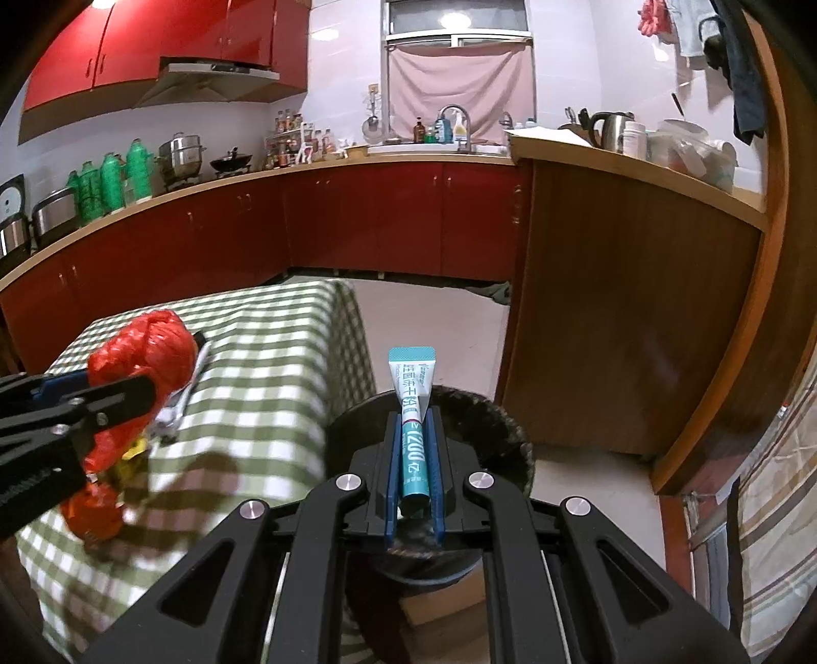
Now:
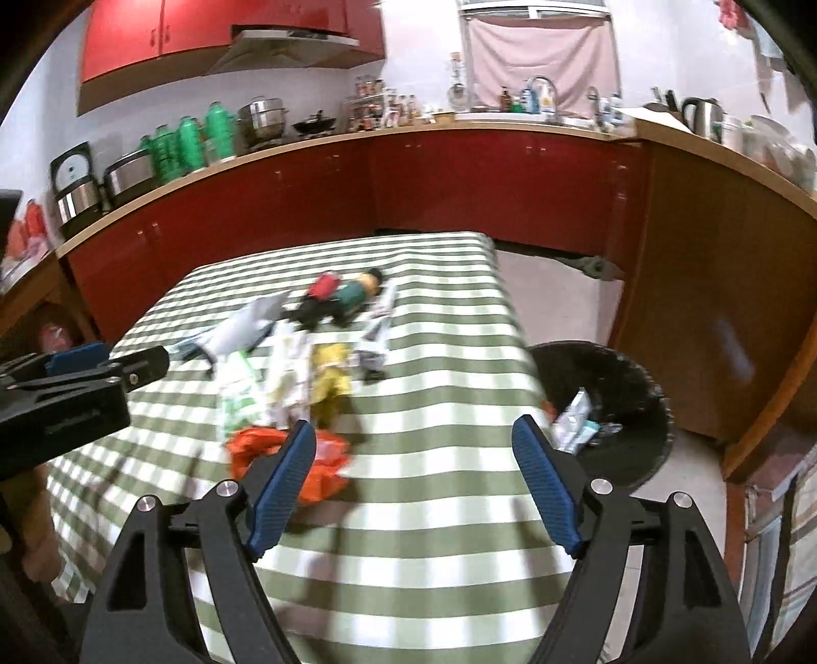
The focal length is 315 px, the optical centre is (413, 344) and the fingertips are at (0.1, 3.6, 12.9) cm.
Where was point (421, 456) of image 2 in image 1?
[176, 514]
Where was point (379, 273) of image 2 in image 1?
[202, 336]
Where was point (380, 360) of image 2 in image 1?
[169, 426]
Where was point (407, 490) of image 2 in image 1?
[164, 541]
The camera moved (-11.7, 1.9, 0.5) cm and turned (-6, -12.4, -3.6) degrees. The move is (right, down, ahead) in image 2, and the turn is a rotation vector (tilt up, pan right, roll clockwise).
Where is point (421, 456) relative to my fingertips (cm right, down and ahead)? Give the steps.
Same point in image 1: (176, 514)
Lens distortion: too large to triangulate
Estimated depth ≈ 15.4 cm
Right of the camera ≈ 0.4 cm
Down from the camera ≈ 5.8 cm
From the fingertips = (right, down, depth) - fingertips = (0.4, 5.8, 15.4) - (0.1, 3.6, 12.9) = (0.3, 2.2, 2.5) cm
If I closed now, would that point be between the fingertips? no
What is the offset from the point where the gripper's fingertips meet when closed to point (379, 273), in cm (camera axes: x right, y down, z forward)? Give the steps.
Same point in image 1: (202, 336)
Lens distortion: too large to triangulate
Estimated depth ≈ 29.4 cm
Right of the camera = (x - centre x) · depth / focal length = (379 - 413) · 29.4 / 315 = -3.2 cm
Down from the camera = (y - centre y) · depth / focal length = (273 - 344) · 29.4 / 315 = -6.6 cm
From the fingertips = (right, down, depth) - fingertips = (-3.2, -6.6, 29.4) - (0.1, 3.6, 12.9) = (-3.3, -10.2, 16.5) cm
If I closed now, would that point be between the fingertips? no
